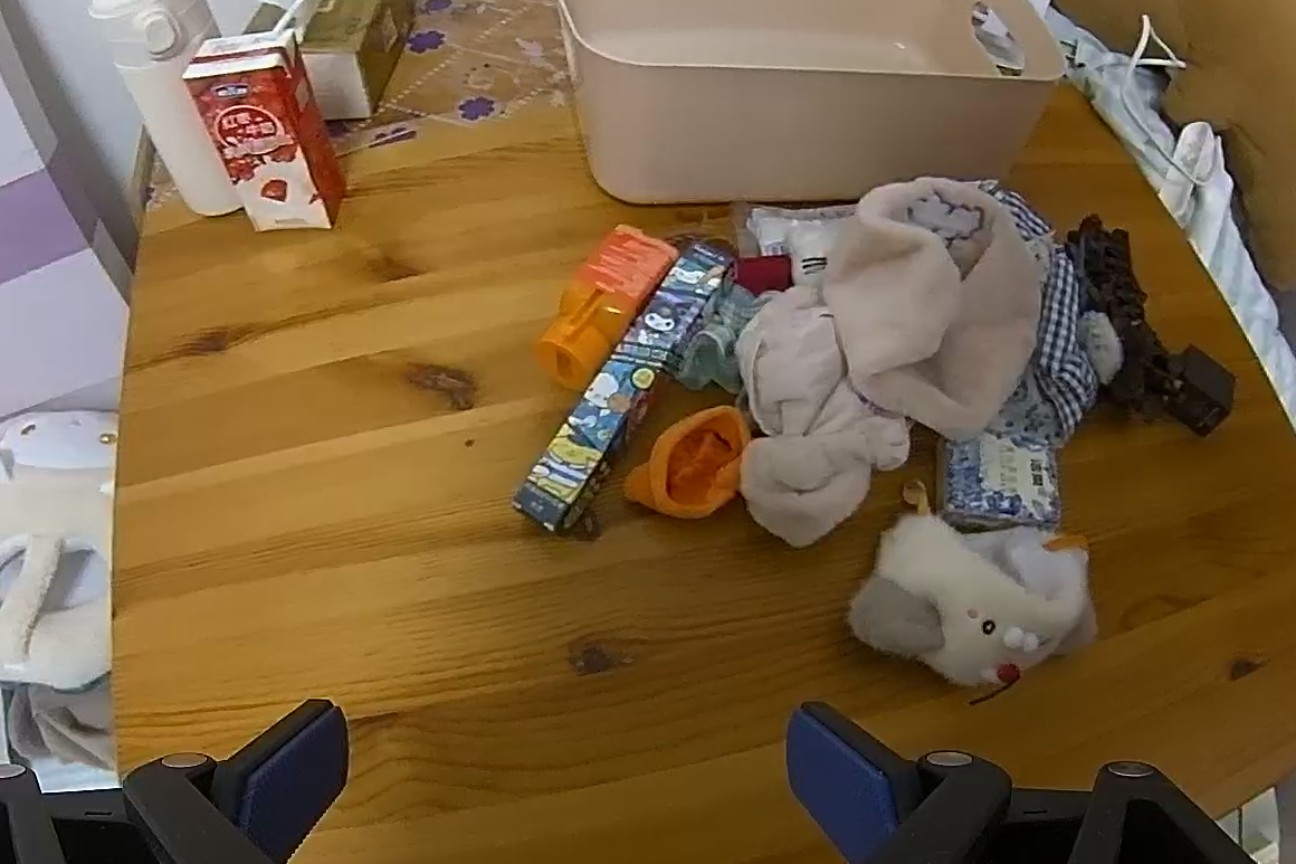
1. The white flask seen at 165,75 would fall on which page of a book spread, left or right, if the image is printed as-is?
A: left
B: right
A
2. Suppose a fan blew on the small plush mouse seen at 975,606 from the side that faces the centre of the picture. Which way would it get pushed, right or left?
A: right
B: left
A
